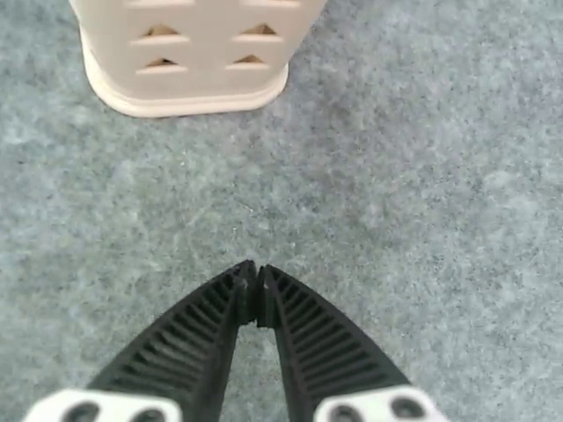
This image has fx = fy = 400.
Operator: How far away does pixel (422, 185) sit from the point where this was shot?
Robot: Its depth is about 0.169 m.
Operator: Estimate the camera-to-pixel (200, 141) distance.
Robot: 0.145 m from the camera.
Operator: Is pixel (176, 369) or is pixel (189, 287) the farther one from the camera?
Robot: I think pixel (189, 287).
